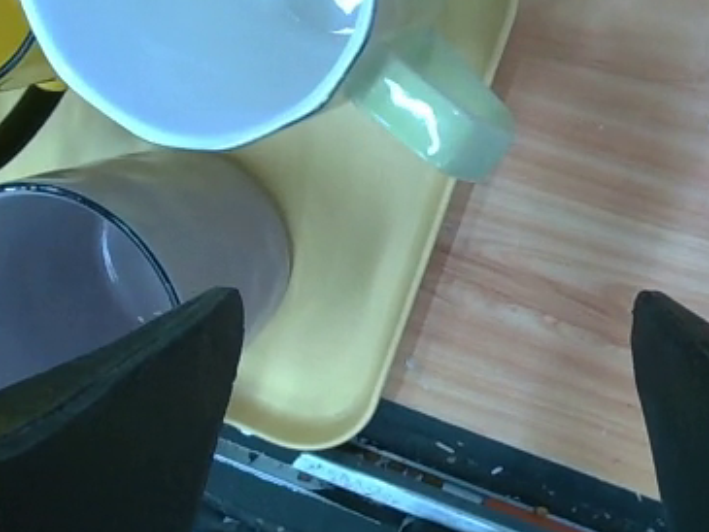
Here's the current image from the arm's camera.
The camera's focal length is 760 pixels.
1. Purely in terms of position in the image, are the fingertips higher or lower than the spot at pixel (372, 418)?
Higher
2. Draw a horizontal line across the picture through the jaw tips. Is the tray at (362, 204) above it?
Yes
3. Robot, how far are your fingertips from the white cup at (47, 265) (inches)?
Roughly 7.4 inches
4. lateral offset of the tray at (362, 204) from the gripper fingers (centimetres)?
3.3 centimetres left
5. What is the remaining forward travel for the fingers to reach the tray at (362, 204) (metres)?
Roughly 0.103 metres
